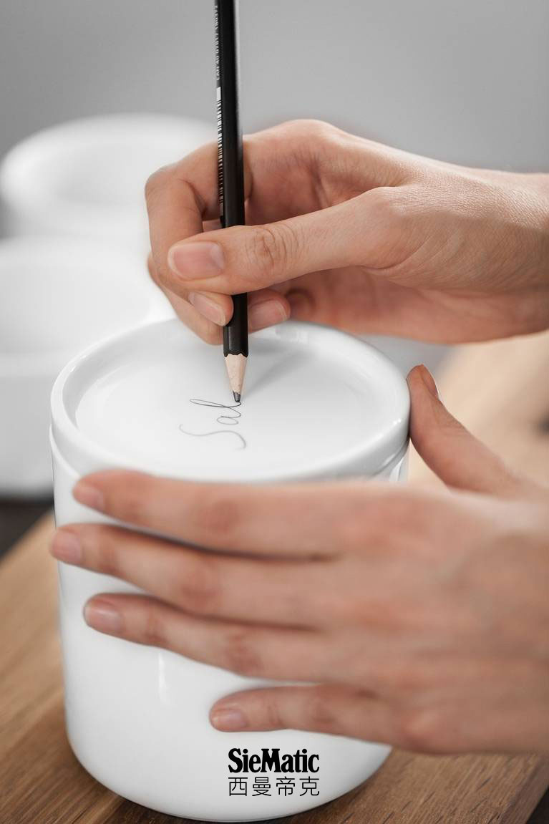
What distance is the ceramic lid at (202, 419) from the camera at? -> roughly 43.9 cm
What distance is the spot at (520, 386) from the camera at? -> roughly 64.9 cm
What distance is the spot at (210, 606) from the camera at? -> roughly 39.1 cm
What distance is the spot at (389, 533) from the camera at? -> roughly 38.0 cm
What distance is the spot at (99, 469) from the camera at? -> roughly 40.4 cm
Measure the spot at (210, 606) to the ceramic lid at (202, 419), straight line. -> roughly 6.8 cm
